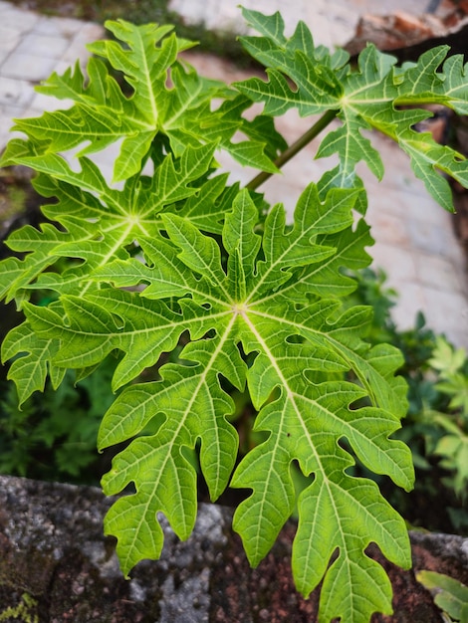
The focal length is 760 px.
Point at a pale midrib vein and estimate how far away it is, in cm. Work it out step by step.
Position in the image: (294, 406)
Edges: (244, 312), (342, 535)
Apparent span = √((342 − 244)² + (535 − 312)²) = 244 px
True span ≈ 22.0 cm
Depth = focal length × true span / apparent span = 760 × 22.0 / 244 = 68.5 cm
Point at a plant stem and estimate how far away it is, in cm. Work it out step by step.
Position in the image: (295, 147)
Edges: (249, 188), (338, 110)
Apparent span = √((338 − 249)² + (188 − 110)²) = 118 px
True span ≈ 13.5 cm
Depth = focal length × true span / apparent span = 760 × 13.5 / 118 = 86.9 cm
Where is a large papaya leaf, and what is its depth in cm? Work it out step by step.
Position in the image: (273, 382)
Edges: (162, 215), (371, 609)
Apparent span = √((371 − 162)² + (609 − 215)²) = 446 px
True span ≈ 39.9 cm
Depth = focal length × true span / apparent span = 760 × 39.9 / 446 = 68.0 cm
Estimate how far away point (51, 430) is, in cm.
100.9
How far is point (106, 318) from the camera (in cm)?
67.2
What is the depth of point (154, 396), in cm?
67.2
